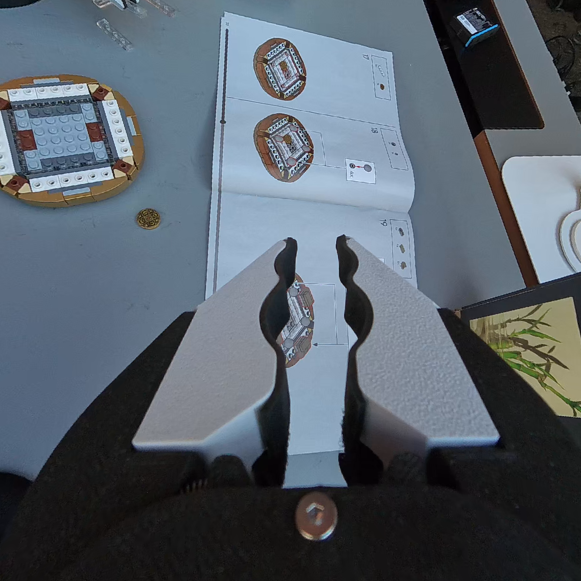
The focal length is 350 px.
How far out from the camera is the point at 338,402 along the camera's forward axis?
26.4 cm

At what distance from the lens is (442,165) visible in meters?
0.34

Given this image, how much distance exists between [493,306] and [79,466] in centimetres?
25.2

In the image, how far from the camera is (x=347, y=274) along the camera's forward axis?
0.425 ft

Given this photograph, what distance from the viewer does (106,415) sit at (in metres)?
0.07

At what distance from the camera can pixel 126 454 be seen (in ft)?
0.22

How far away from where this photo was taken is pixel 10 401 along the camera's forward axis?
23.0cm

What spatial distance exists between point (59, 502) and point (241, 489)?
29 millimetres

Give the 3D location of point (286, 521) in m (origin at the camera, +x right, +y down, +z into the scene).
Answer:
(0.000, 0.033, 0.052)

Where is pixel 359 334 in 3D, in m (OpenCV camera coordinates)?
(0.022, 0.013, 0.105)

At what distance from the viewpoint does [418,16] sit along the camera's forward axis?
1.254ft

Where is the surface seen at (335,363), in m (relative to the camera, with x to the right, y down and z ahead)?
(0.037, 0.055, 0.270)

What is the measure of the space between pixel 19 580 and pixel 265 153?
0.899 feet

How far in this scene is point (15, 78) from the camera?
258mm

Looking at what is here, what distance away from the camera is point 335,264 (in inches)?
11.36
